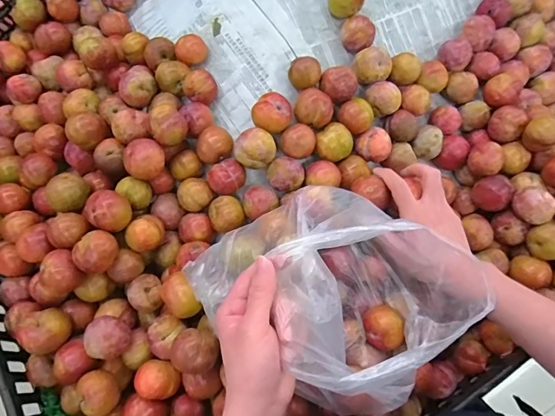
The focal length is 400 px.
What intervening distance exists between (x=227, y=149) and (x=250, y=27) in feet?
0.57

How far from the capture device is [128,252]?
463mm

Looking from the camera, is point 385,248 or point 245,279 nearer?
point 245,279

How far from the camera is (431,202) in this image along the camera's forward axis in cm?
45.3

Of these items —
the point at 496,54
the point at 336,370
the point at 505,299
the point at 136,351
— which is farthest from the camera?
the point at 496,54

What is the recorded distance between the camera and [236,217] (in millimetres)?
468

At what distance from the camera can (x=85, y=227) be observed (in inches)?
18.07

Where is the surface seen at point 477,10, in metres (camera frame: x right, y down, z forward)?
(0.283, -0.279, 0.571)

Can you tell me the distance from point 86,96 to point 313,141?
11.94 inches

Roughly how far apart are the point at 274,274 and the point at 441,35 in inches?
17.56

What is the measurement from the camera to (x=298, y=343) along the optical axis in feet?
1.10

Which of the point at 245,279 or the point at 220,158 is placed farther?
the point at 220,158

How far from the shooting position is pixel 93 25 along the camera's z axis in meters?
0.60

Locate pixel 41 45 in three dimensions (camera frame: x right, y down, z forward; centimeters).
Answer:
(-34.1, -23.5, 58.4)

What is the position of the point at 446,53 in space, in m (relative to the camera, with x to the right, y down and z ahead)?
(0.227, -0.209, 0.544)

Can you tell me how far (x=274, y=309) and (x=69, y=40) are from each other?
0.51m

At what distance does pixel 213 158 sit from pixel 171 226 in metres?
0.10

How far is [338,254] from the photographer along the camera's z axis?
46.6 centimetres

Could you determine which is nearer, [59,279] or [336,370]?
[336,370]

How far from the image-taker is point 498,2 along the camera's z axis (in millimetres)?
555

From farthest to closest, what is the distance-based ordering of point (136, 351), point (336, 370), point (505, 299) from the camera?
point (136, 351), point (505, 299), point (336, 370)

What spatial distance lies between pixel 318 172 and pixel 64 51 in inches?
16.42

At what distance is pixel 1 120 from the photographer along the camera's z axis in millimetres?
565
